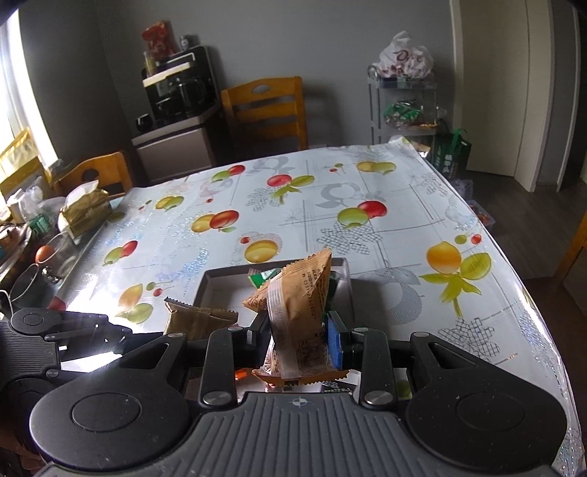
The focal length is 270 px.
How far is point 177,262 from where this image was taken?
0.447 metres

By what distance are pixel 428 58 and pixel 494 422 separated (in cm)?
145.4

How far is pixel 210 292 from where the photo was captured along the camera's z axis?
36.1 cm

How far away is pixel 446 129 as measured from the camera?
1336 millimetres

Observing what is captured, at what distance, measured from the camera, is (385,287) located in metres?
0.340

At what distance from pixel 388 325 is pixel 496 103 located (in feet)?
6.929

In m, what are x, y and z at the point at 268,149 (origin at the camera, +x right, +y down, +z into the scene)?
(-0.173, -0.557, 1.415)

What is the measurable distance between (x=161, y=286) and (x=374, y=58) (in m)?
1.434

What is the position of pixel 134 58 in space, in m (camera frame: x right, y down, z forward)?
(-0.970, -1.132, 1.075)

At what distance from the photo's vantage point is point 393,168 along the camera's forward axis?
559 mm

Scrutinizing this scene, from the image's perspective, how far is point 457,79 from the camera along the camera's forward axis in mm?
1168

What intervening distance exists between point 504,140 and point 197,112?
2.173 metres

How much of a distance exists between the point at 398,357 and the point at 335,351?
2.7cm

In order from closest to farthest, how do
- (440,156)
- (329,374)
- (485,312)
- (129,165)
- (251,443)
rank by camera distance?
(251,443) → (329,374) → (485,312) → (129,165) → (440,156)

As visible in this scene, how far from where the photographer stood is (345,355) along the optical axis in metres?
0.092

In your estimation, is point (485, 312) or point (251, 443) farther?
point (485, 312)

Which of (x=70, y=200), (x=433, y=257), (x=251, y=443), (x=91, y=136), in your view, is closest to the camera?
(x=251, y=443)

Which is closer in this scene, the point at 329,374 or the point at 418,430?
the point at 418,430

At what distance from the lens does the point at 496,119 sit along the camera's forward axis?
148.0 cm

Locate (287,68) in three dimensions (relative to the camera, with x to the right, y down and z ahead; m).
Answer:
(-0.062, -0.962, 1.207)

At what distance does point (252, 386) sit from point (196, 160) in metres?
1.201

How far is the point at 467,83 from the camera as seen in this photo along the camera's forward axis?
131.9 centimetres

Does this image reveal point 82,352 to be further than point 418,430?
Yes
